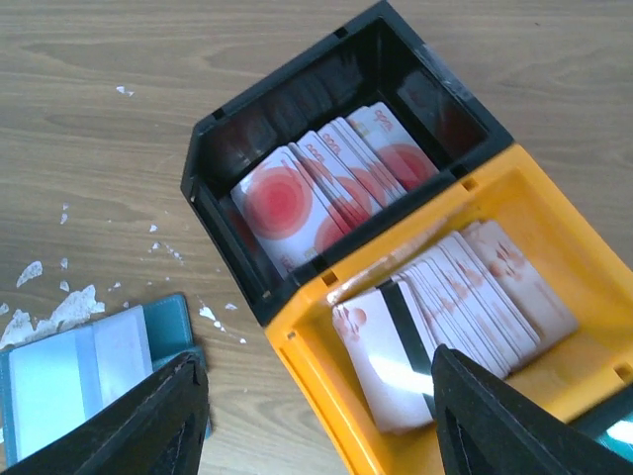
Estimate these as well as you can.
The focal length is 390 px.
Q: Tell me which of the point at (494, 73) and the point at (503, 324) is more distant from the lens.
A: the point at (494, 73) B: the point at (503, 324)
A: A
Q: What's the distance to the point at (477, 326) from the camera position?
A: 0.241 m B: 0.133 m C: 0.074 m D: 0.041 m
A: A
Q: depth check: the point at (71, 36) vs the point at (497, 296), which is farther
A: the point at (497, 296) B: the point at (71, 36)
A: B
